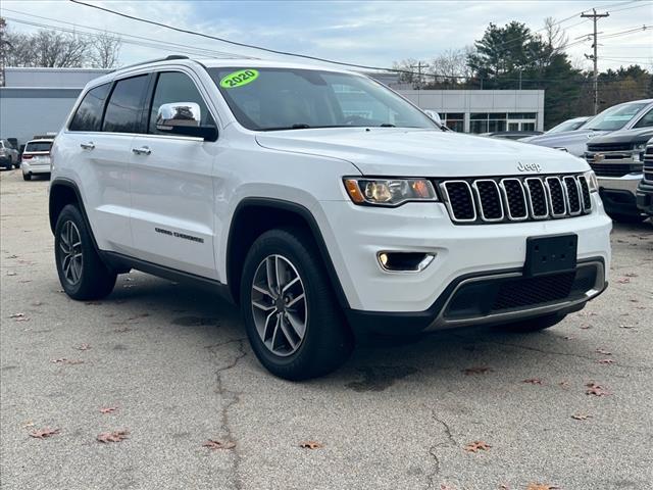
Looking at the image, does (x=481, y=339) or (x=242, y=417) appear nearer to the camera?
(x=242, y=417)

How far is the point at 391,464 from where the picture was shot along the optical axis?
3504 millimetres

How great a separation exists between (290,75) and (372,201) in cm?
204

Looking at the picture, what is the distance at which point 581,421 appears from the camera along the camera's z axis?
395 centimetres

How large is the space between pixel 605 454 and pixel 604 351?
1.75 m

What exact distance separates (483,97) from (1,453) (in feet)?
217

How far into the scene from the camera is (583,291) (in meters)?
4.68

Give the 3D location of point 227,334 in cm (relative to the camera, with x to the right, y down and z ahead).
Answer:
(-75, 67, 588)

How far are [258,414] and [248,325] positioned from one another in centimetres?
84

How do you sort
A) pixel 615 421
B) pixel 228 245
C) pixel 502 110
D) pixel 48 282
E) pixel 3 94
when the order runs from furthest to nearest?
pixel 502 110 → pixel 3 94 → pixel 48 282 → pixel 228 245 → pixel 615 421

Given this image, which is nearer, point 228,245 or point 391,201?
point 391,201

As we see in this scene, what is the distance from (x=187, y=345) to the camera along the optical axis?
561cm

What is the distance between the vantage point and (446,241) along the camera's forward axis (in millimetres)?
3961

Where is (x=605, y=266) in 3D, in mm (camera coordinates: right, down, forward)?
(1689, 133, 4727)

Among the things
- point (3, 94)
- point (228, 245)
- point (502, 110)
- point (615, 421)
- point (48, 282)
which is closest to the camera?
point (615, 421)

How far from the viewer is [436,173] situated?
4062 mm

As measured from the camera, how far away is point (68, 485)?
11.2 ft

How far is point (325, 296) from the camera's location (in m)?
4.27

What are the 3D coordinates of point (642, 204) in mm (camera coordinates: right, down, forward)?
(3583, -457, 8859)

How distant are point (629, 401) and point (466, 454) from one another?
1175 mm

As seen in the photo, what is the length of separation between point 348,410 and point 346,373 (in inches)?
24.5

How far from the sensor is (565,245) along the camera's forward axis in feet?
14.3
